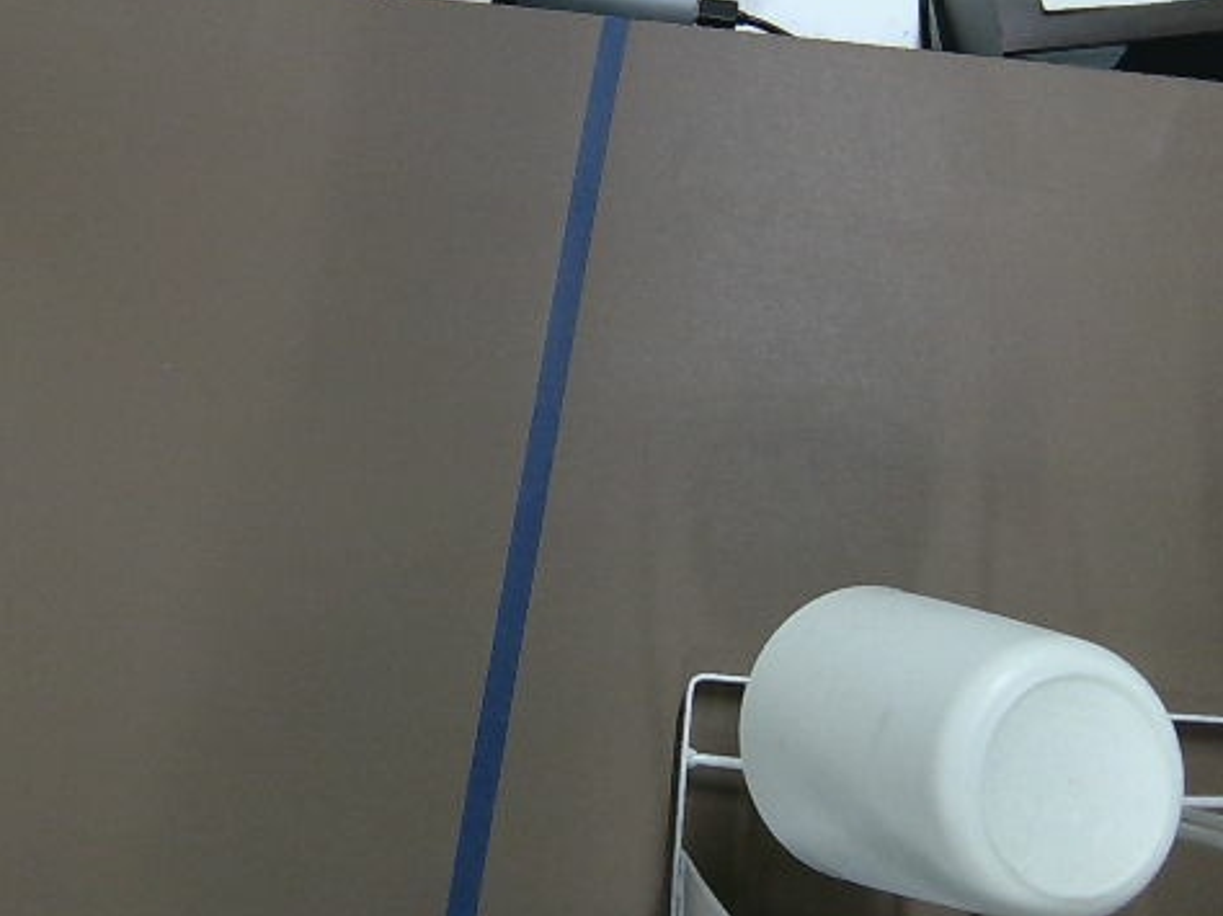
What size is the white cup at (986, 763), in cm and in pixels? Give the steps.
Physical size ≈ 9.5 cm
Edge pixels: (743, 703), (1176, 811)
Size in pixels = √((1176 − 743)² + (811 − 703)²) = 446 px
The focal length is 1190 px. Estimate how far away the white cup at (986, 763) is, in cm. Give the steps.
Distance from the camera = focal length × physical size / size in pixels = 1190 × 9.5 / 446 = 25.3 cm
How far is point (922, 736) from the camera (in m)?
0.24
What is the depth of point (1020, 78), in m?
0.45
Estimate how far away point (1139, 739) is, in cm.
24.1
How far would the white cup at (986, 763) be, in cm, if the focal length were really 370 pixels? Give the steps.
Distance from the camera = focal length × physical size / size in pixels = 370 × 9.5 / 446 = 7.9 cm
